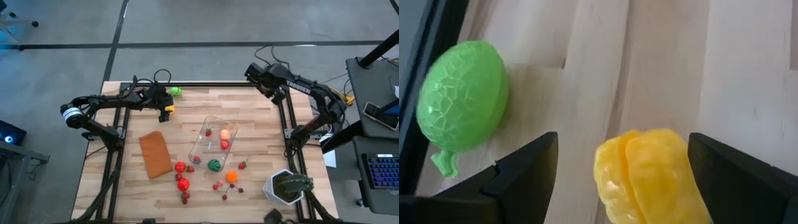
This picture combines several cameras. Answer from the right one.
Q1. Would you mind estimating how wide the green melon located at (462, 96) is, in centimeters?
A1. ~6.2 centimeters

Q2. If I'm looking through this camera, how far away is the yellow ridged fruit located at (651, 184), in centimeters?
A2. ~11.0 centimeters

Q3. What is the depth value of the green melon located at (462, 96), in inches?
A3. ~5.6 inches

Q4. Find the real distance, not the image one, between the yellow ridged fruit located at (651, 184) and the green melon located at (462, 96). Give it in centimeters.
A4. ~10.9 centimeters

